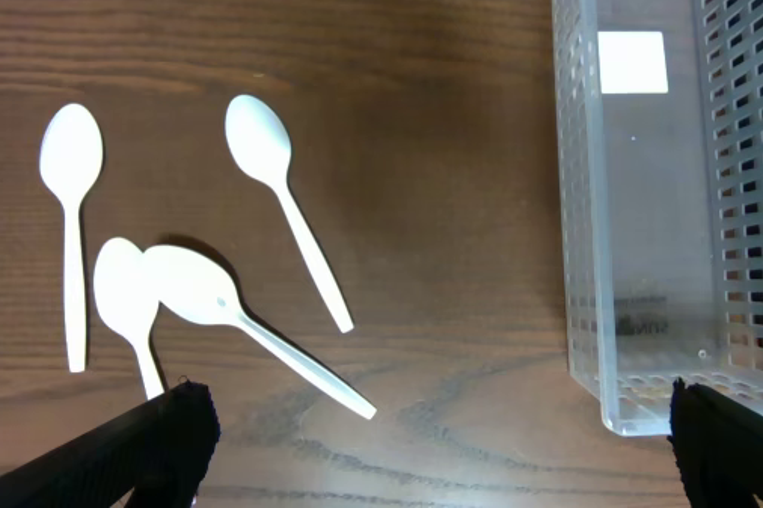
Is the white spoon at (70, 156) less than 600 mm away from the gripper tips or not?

Yep

